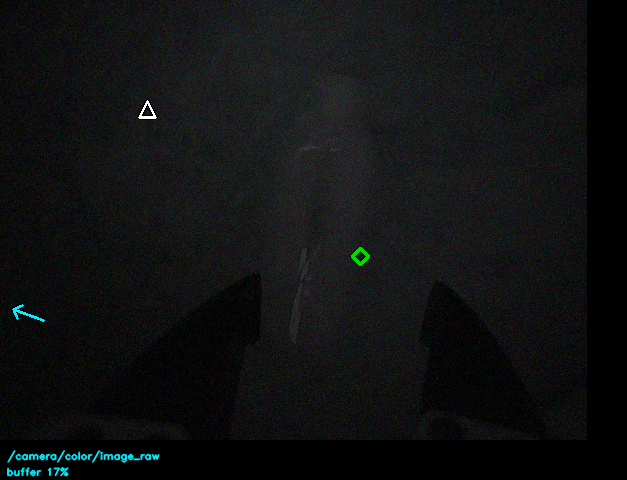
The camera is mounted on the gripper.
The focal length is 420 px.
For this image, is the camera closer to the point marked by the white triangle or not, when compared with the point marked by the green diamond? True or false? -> True
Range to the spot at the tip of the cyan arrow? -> About 189 millimeters
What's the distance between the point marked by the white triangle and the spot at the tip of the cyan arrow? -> About 105 millimeters
